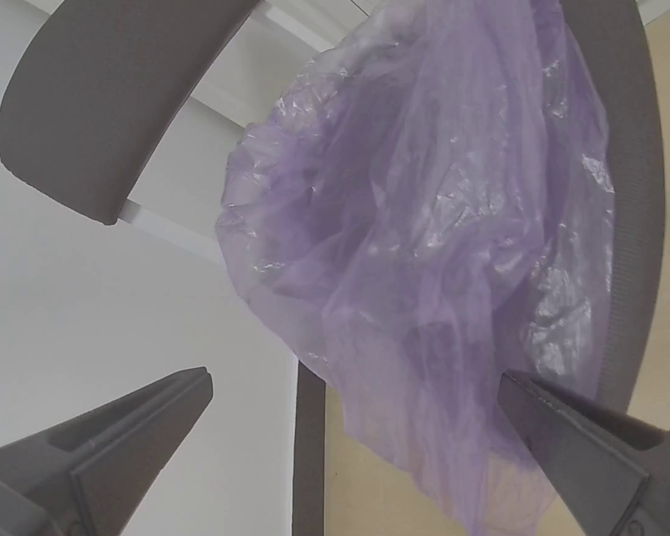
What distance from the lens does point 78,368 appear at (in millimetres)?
522

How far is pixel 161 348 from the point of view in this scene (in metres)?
0.641

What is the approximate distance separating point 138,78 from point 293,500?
864 mm

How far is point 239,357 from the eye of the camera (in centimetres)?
75.5

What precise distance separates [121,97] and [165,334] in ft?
1.706

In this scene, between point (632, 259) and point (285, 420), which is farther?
point (285, 420)

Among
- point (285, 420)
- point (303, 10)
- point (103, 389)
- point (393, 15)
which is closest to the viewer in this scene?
point (393, 15)

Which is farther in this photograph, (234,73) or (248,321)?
(248,321)

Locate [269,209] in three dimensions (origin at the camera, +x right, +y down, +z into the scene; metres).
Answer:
(-0.047, -0.041, 0.222)

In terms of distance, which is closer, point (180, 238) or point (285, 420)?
point (180, 238)

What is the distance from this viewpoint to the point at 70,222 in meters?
0.572

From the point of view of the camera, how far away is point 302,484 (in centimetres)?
70.9

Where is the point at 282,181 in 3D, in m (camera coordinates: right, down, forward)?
(-0.043, -0.068, 0.246)

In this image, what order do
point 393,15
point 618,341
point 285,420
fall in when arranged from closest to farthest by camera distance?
point 618,341 < point 393,15 < point 285,420

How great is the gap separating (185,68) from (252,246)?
0.272 metres

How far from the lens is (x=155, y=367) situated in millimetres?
620

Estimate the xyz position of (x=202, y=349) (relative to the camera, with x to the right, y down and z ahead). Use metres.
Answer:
(-0.302, 0.190, 0.702)

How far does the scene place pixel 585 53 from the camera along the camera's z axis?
0.394ft

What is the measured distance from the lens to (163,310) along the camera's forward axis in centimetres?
67.0

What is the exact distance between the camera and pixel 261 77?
1.976 feet

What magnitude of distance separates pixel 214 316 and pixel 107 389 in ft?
0.950

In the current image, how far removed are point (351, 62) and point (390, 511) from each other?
2.575 feet

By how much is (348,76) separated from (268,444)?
0.765 metres
